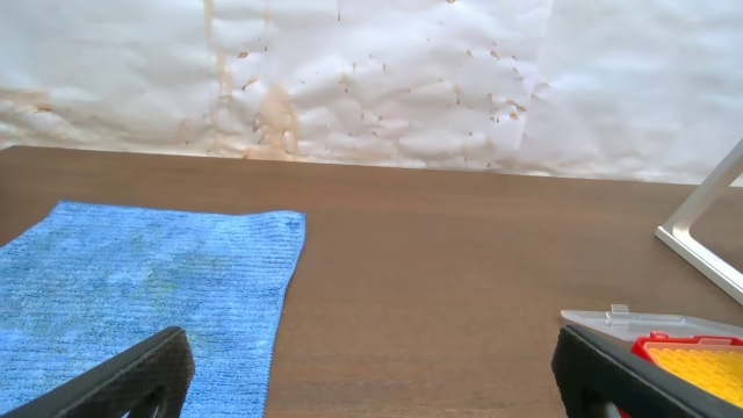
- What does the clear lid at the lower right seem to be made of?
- transparent plastic
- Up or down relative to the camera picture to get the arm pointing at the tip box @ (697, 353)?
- It's down.
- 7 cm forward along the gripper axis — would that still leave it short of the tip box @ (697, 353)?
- Yep
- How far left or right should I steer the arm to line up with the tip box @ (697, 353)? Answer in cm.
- Just about 21.6 cm to the right.
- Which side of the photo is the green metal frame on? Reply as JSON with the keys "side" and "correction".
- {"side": "right", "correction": "The frame is silvery white, not green."}
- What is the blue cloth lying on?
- the brown tabletop
